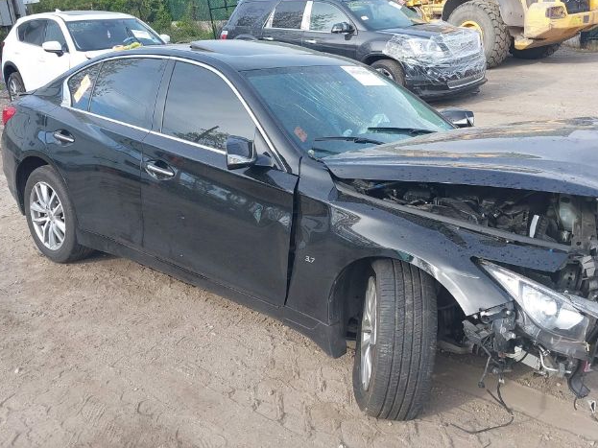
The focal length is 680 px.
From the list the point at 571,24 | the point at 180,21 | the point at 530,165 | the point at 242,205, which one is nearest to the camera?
the point at 530,165

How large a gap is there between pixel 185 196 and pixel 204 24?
25416 millimetres

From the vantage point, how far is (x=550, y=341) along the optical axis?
9.27 feet

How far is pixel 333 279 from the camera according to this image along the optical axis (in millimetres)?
3344

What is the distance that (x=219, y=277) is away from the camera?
3.96 meters

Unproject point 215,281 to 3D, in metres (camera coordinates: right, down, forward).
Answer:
(-0.48, 0.33, 3.99)

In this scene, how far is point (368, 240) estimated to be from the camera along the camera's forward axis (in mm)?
3172

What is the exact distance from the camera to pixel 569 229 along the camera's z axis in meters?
3.17

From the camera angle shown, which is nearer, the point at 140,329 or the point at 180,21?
the point at 140,329

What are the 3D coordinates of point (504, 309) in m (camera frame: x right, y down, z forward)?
(0.87, 0.36, 2.86)

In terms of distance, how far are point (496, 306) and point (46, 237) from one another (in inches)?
148

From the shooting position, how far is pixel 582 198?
127 inches

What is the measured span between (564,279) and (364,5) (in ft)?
30.8

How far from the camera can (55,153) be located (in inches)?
195

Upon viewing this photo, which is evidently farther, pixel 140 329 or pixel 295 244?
pixel 140 329

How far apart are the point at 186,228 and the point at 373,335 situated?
4.57ft

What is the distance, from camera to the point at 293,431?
3.29 metres

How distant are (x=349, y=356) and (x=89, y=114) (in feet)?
8.15

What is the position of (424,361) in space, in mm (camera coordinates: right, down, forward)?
(568, 619, 3087)

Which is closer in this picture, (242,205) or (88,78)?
(242,205)

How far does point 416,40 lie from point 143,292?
716cm

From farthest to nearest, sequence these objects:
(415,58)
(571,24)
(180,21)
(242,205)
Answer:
(180,21) > (571,24) > (415,58) > (242,205)

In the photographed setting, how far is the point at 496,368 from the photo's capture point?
10.2ft
